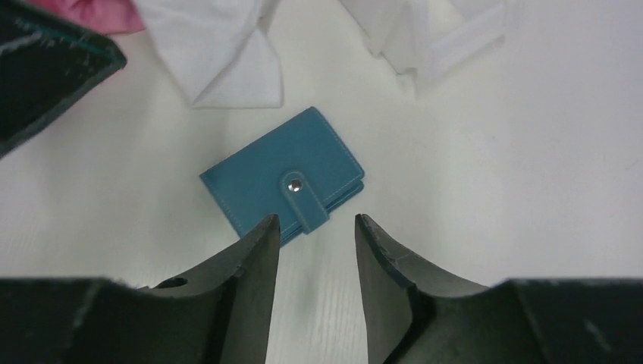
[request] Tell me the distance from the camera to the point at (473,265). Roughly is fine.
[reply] 26 centimeters
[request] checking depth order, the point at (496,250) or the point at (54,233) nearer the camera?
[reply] The point at (54,233)
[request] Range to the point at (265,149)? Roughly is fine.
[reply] 25 centimeters
